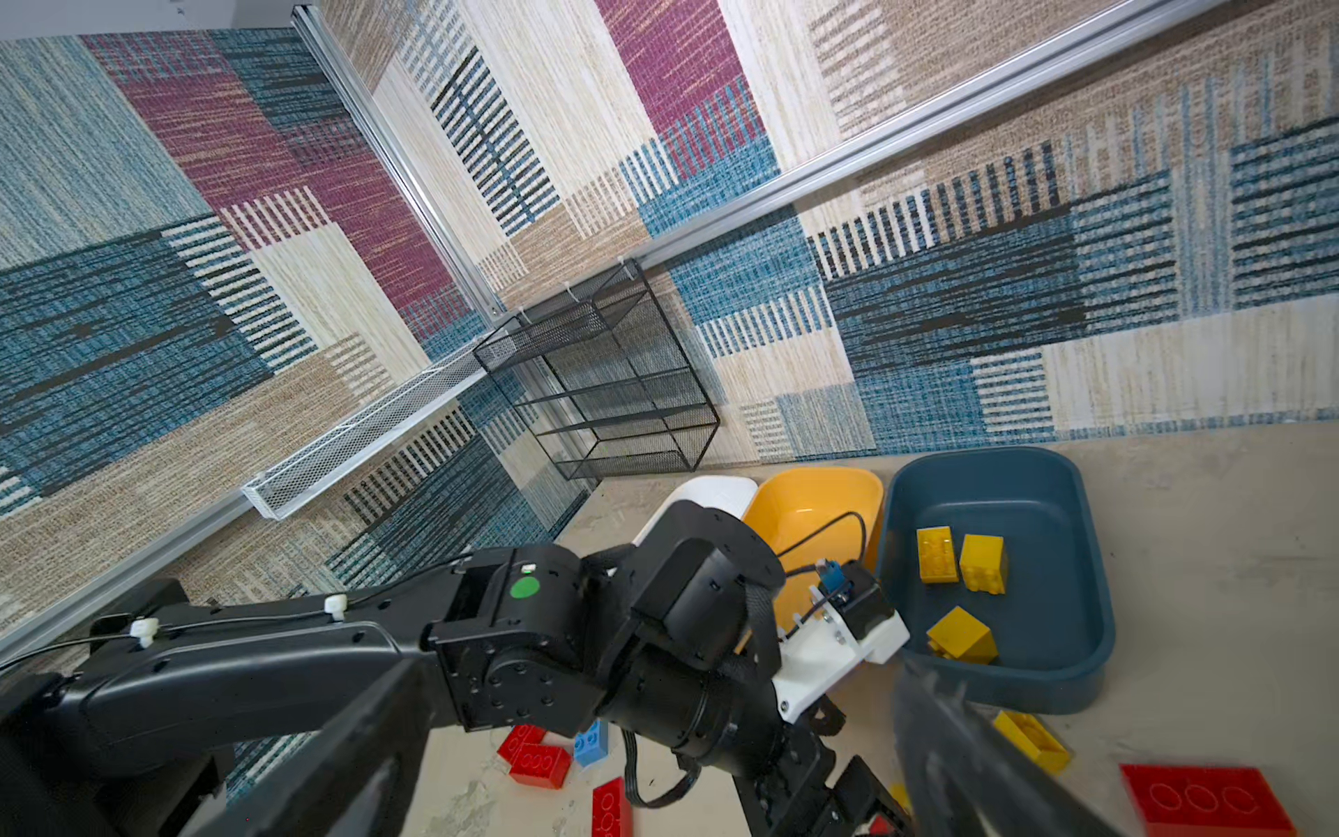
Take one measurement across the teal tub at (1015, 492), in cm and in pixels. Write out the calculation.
Physical size ~ 24.4 cm
Edges: (972, 450), (1014, 710)
Size in pixels = sqrt((1014 - 972)**2 + (710 - 450)**2) = 263 px
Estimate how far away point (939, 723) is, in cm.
7.8
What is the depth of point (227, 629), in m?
0.238
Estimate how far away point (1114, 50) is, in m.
0.377
